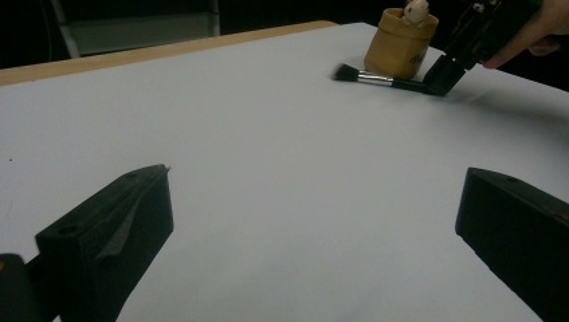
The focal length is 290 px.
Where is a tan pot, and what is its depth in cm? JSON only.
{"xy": [401, 44], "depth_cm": 37.1}
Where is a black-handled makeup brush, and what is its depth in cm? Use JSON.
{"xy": [381, 79], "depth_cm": 38.7}
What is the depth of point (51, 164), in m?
0.22
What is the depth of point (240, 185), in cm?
22.5
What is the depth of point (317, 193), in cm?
22.7
